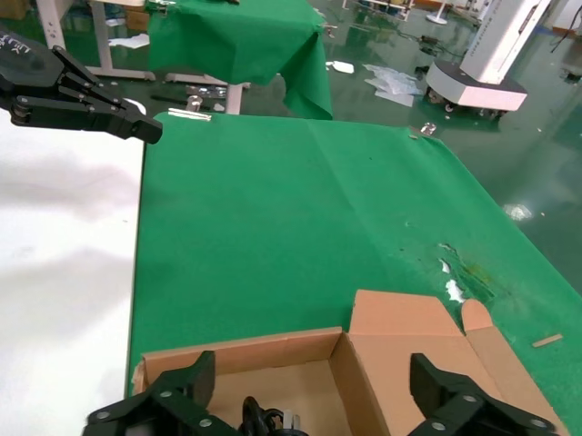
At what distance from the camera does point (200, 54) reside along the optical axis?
1.138 m

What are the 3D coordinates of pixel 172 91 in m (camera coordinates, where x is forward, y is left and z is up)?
(2.084, 0.709, 0.759)

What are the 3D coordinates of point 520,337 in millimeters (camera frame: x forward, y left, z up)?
(429, -277, -143)

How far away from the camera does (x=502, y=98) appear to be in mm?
2505

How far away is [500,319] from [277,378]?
297mm

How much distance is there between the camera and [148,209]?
45.6 centimetres

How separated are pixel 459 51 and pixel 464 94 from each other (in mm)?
1663

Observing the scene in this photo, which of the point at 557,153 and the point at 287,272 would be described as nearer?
the point at 287,272

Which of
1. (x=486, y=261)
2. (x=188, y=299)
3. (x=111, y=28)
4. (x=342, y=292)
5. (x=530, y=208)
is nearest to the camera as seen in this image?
(x=188, y=299)

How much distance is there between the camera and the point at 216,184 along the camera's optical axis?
51.4cm

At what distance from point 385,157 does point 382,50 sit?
305.5 centimetres

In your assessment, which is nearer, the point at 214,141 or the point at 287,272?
the point at 287,272

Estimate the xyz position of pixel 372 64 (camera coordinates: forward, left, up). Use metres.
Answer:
(2.939, -0.658, 1.290)

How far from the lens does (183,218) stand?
45.7 cm

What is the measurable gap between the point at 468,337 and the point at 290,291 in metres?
0.214

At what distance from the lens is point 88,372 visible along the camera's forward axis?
1.002 ft

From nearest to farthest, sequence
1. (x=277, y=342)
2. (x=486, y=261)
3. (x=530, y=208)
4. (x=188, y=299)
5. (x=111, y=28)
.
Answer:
(x=277, y=342)
(x=188, y=299)
(x=486, y=261)
(x=530, y=208)
(x=111, y=28)

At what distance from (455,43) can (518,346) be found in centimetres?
428.3

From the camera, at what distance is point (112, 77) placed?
6.696 feet

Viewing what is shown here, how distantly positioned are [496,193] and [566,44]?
4002 millimetres

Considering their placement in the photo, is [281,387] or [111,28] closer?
[281,387]

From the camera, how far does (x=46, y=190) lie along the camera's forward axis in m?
0.443

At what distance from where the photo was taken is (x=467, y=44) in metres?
3.890
